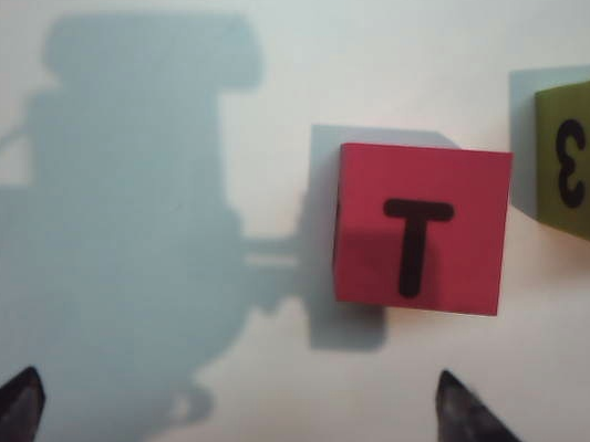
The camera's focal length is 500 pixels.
The three-part move needed to put the fingertips on the green block at (581, 117) is 102mm right, 21mm up and 87mm forward.
Relative to the gripper, the red block at (422, 211) is on the right.
Projected onto the approach axis, the distance from the fingertips to the red block at (422, 211) comes to 65mm.
